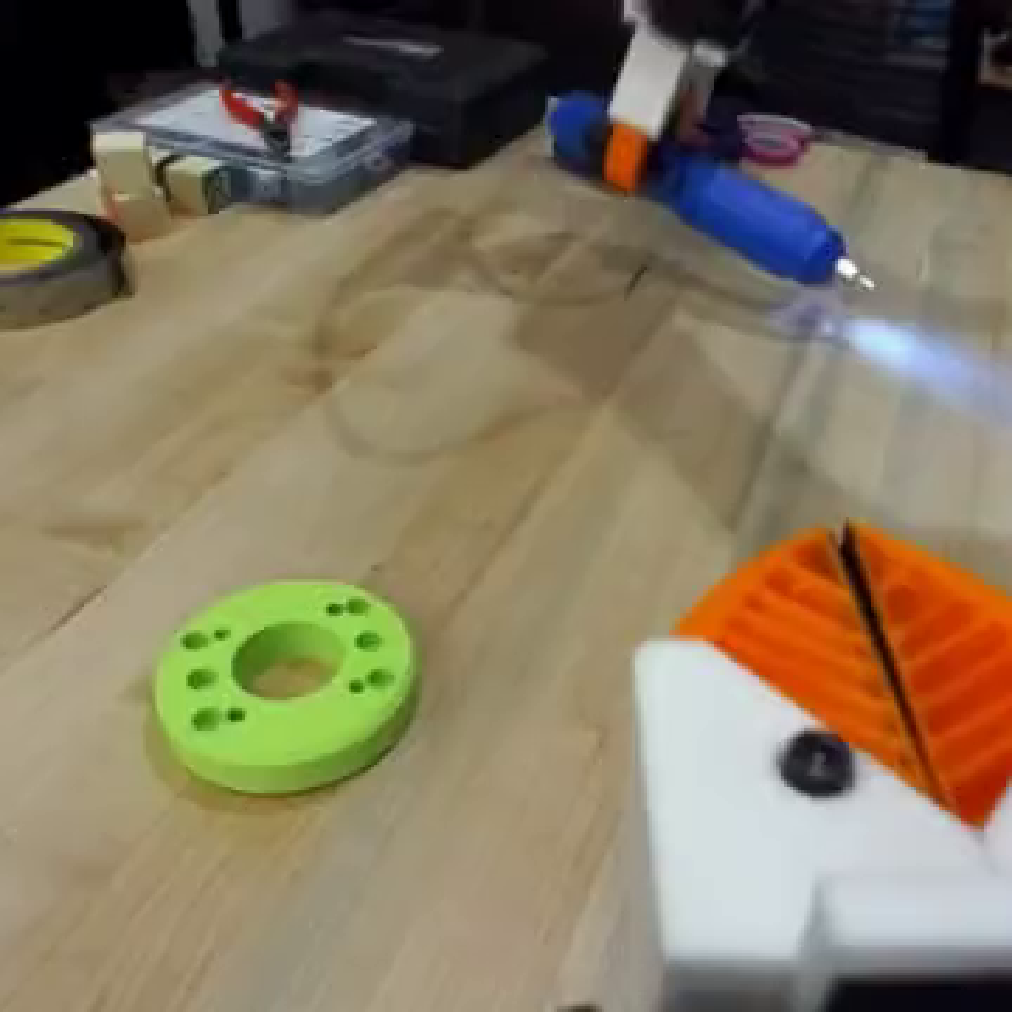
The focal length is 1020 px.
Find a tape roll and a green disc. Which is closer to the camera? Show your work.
Tape roll: pixel (12, 268), depth ≈ 59.7 cm
Green disc: pixel (260, 743), depth ≈ 32.8 cm
Depths: 32.8 < 59.7
Closer to the camera: green disc
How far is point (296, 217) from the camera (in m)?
0.711
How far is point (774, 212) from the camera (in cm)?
58.0
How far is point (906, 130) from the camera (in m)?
1.462
